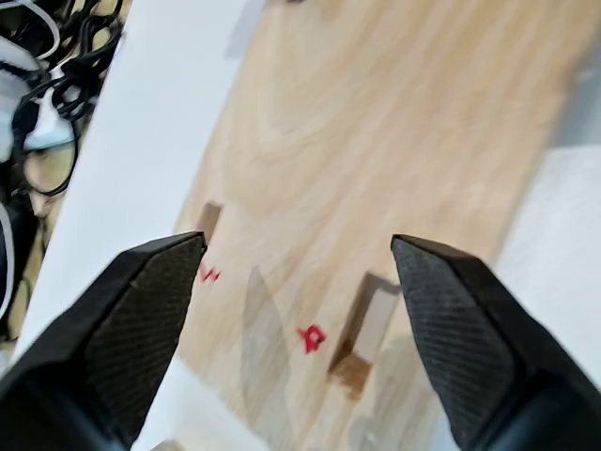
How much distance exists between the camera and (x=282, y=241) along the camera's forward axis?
0.416 ft

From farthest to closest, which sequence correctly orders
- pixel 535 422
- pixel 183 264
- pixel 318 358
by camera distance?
pixel 318 358
pixel 183 264
pixel 535 422

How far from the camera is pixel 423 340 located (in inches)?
3.12

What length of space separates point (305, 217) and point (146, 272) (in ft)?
0.232

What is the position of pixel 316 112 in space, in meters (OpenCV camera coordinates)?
(0.008, -0.056, 0.132)

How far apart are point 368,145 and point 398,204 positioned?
2.8 centimetres

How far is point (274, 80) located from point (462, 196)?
10.8 centimetres

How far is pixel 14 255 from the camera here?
12.48 inches

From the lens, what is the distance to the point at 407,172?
10.8cm

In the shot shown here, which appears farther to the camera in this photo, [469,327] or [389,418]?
[389,418]

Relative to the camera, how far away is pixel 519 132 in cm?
9.5

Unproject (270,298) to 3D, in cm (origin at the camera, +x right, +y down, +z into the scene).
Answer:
(-1.2, 2.9, 12.4)

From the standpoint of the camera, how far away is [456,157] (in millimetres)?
102

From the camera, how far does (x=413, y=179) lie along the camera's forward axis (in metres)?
0.107

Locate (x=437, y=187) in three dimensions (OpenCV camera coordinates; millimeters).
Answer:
(50, -16, 103)

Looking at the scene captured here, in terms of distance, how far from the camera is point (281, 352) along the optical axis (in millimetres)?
118

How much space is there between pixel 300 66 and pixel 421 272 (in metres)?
0.118

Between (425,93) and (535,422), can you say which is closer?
(535,422)

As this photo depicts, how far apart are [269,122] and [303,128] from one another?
2.2cm

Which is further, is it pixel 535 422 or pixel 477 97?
pixel 477 97

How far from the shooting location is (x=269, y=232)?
0.430ft

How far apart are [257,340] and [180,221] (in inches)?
3.36

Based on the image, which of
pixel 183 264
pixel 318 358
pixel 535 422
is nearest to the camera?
pixel 535 422
